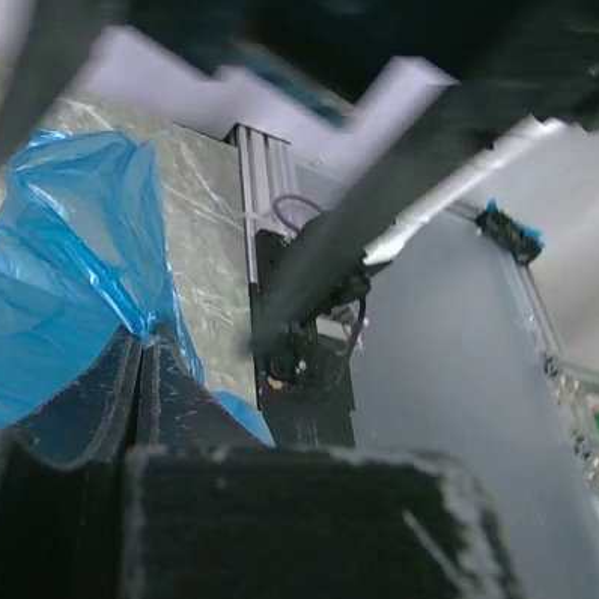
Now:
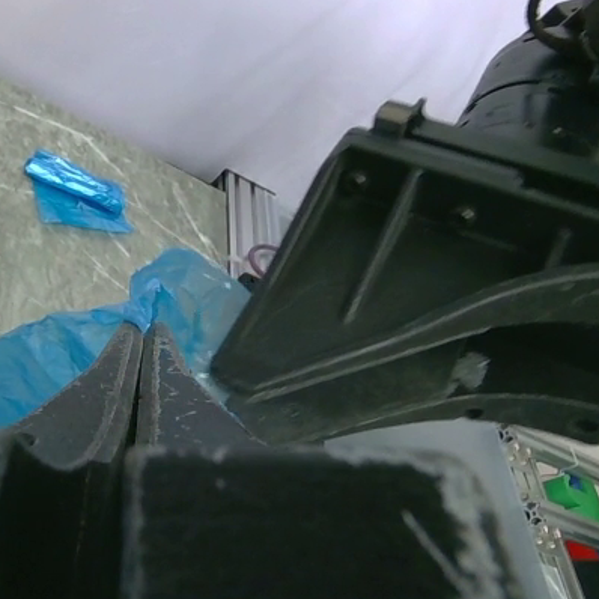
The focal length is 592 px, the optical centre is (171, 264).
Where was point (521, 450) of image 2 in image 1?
[568, 384]
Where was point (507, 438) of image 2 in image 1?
[553, 373]
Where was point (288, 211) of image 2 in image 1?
[303, 159]
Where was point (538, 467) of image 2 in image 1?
[587, 399]
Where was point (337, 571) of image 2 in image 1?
on the gripper
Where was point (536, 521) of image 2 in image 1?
[586, 455]
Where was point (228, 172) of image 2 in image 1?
[238, 126]
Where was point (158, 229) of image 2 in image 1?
[169, 193]
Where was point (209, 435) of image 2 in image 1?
on the gripper
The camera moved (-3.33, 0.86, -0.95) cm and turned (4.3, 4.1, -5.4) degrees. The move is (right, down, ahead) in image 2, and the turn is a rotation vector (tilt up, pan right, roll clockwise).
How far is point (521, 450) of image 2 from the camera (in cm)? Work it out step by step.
Same point in image 1: (568, 384)
Lens distortion: too large to triangulate
Estimated depth ≈ 89.0 cm
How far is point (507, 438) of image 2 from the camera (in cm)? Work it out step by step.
Same point in image 1: (553, 373)
Lens distortion: small
With the camera's turn undone = (553, 373) rotated by (-4.3, -4.1, 5.4) degrees = (488, 447)
Disparity in x = 488 - 507 = -19 px
Pixels from centre = 488 - 171 = 317 px
Depth = (focal length × move right - pixels from centre × move ahead) / disparity = (592 × (-3.33) - 317 × (-0.95)) / (-19) = (-1971.36 - (-301.15)) / (-19) = -1670.21 / (-19) = 87.9 cm
